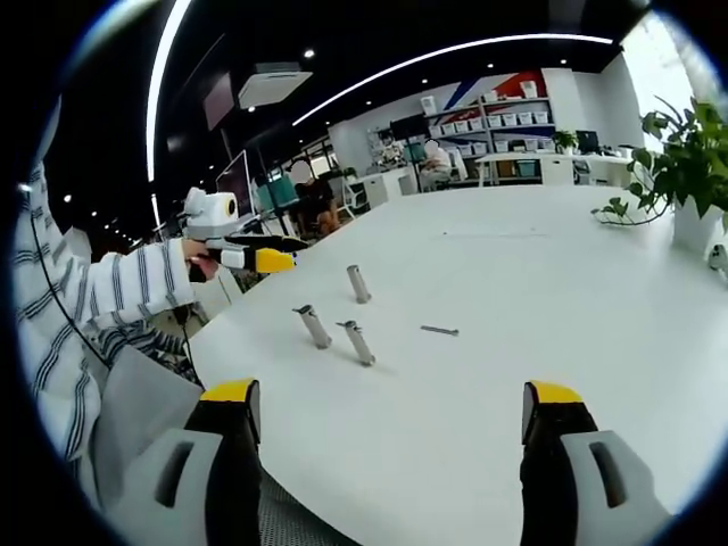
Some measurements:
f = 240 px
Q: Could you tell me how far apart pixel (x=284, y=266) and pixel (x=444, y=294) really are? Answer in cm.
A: They're about 23.5 centimetres apart.
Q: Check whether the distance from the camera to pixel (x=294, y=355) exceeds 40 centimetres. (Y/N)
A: N.
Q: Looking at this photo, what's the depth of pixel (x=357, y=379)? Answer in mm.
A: The camera is 259 millimetres from pixel (x=357, y=379).
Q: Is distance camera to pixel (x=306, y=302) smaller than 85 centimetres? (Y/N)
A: Y.
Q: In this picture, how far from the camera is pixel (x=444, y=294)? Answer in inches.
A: Maybe 14.2 inches.
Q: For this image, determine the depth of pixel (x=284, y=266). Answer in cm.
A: The depth is 30.0 centimetres.
